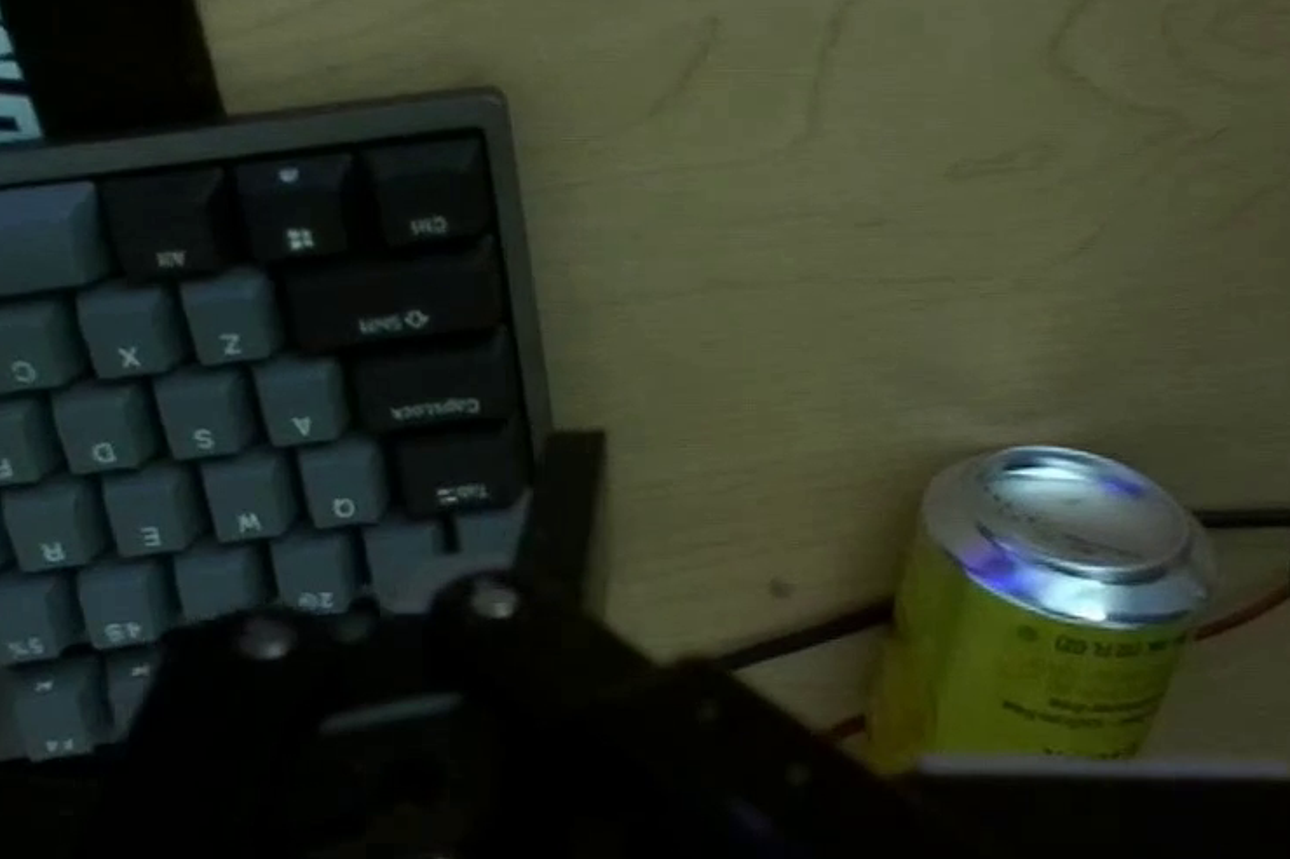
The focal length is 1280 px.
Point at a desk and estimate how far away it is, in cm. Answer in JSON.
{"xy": [940, 103], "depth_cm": 28.5}
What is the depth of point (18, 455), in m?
0.26
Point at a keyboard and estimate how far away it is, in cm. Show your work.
Pixel: (67, 432)
Endpoints: (19, 151), (97, 749)
Size in the image = sqrt((97 - 19)^2 + (749 - 151)^2) = 603 px
True size ≈ 13.1 cm
Depth = focal length * true size / size in the image = 1280 * 13.1 / 603 = 27.8 cm
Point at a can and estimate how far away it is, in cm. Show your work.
Pixel: (1045, 642)
Endpoints: (897, 589), (1178, 658)
Size in the image = sqrt((1178 - 897)^2 + (658 - 589)^2) = 289 px
True size ≈ 6.3 cm
Depth = focal length * true size / size in the image = 1280 * 6.3 / 289 = 27.9 cm
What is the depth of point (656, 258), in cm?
29.1
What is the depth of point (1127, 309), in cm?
31.3
